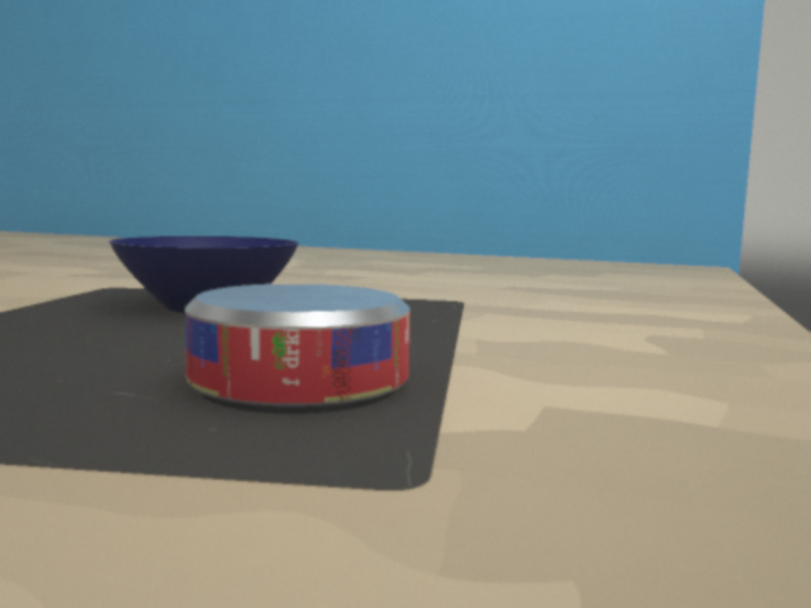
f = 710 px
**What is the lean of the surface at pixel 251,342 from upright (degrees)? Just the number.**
0

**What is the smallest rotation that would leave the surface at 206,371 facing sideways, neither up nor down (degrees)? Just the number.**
0

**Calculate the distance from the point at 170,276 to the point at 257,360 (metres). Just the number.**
0.20

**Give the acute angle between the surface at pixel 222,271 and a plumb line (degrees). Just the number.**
35

